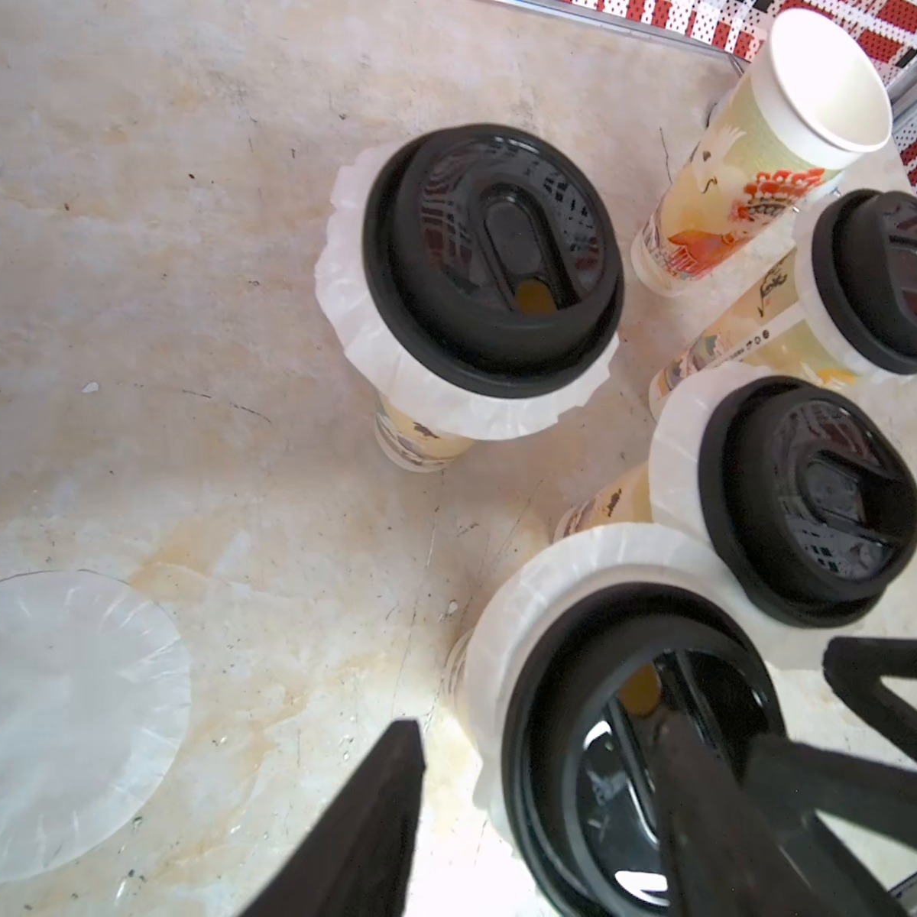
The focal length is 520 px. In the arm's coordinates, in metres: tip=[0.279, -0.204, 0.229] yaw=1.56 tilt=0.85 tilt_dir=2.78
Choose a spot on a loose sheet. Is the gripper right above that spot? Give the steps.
Loose sheet: pixel (21, 727)
Where the gripper would land: (459, 705)
Offset right in the picture: about -0.160 m
Offset up in the picture: about -0.018 m
Picture right, in the arm's axes = (cos(yaw), sin(yaw)) = (cos(1.56), sin(1.56)) = (0.011, 1.000)
Picture up, in the arm's axes = (-sin(yaw), cos(yaw)) = (-1.000, 0.011)
Move = offset right * picture right + offset up * picture up = -0.160 * (0.011, 1.000) + (-0.018) * (-1.000, 0.011) = (0.016, -0.160) m
New position = tip + move = (0.279, -0.204) + (0.016, -0.160) = (0.295, -0.364) m
Length of the move = sqrt(0.016^2 + (-0.160)^2) = 0.161 m
Lined up (within 0.02 m)? 0.161 >= 0.02, so no
